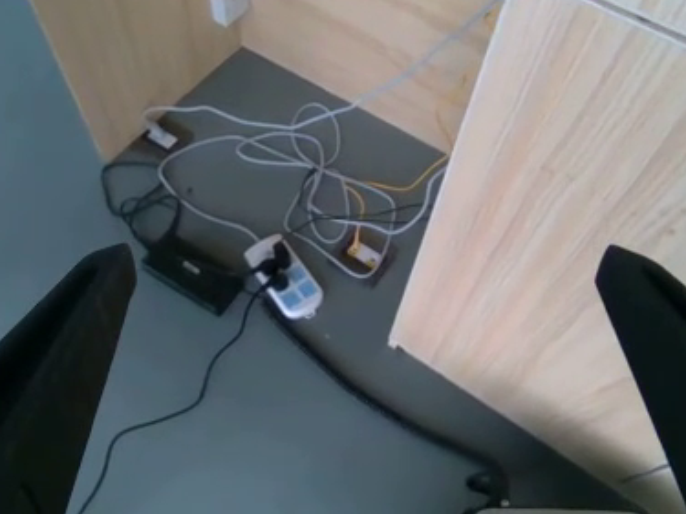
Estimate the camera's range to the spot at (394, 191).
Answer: The depth is 1201 millimetres.
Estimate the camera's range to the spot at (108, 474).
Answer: The depth is 929 millimetres.
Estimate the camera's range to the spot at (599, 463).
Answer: The depth is 953 millimetres.
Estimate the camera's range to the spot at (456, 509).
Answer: The depth is 963 millimetres.
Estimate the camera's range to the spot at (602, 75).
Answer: The depth is 493 millimetres.
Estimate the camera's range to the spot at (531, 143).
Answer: The depth is 578 millimetres.
